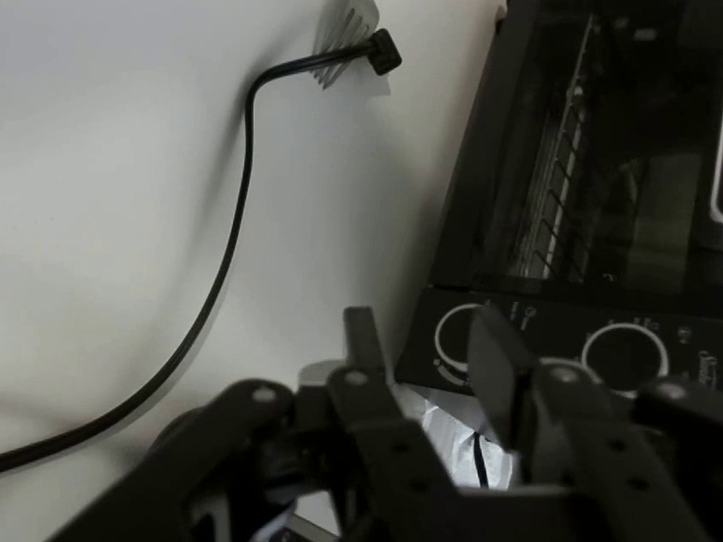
the fork @ x=351, y=26 / the point at x=529, y=346 distance: 0.222 metres
line length the point at x=247, y=320 to the point at x=473, y=109: 0.284 metres
the fork @ x=351, y=26 range from camera: 0.386 metres
distant one of the point at x=247, y=320, the point at x=529, y=346: the point at x=529, y=346
the point at x=386, y=189 depth (from camera): 0.433 metres
the point at x=289, y=219 observed depth: 0.357 metres
the point at x=473, y=109 camera distance: 0.515 metres
d(the point at x=289, y=219, the point at x=439, y=325): 0.118 metres
